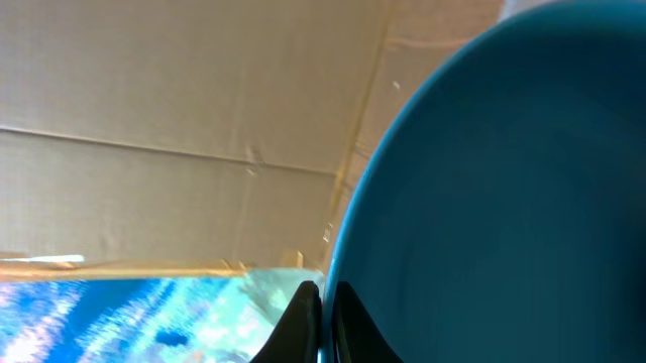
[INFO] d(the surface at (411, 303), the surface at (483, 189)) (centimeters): 5.2
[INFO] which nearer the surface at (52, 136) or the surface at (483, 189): surface at (483, 189)
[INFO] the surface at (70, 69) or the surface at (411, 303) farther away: surface at (70, 69)
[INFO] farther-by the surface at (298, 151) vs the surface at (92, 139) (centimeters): 13.4
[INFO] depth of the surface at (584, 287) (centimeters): 14.5
